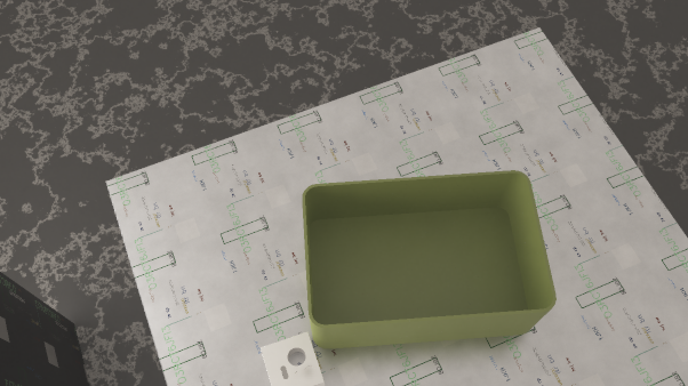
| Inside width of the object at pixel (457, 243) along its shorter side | 0.237 m |
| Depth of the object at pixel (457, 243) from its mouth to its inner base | 0.136 m |
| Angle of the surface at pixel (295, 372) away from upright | 90 deg |
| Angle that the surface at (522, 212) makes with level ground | 90 deg |
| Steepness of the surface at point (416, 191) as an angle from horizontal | 90 deg |
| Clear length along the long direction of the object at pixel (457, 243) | 0.373 m |
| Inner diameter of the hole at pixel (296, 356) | 0.030 m |
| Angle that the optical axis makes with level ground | 64 deg |
